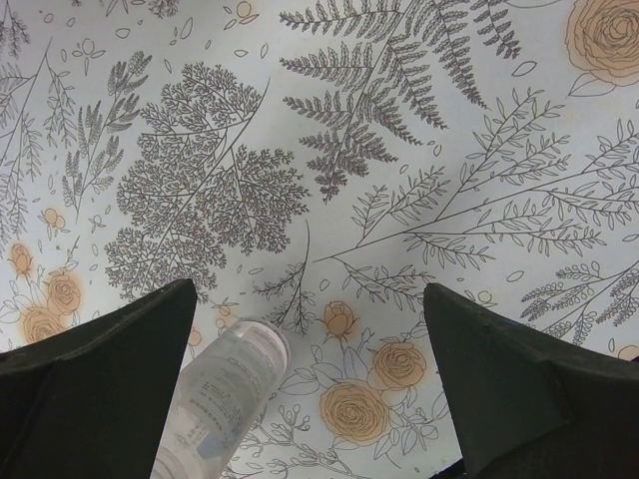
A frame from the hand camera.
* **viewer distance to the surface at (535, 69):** 15.9 centimetres.
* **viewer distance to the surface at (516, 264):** 17.8 centimetres.
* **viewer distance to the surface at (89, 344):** 8.4 centimetres.
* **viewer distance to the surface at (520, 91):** 16.2 centimetres.
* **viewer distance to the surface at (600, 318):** 17.4 centimetres.
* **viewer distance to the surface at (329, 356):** 21.6 centimetres.
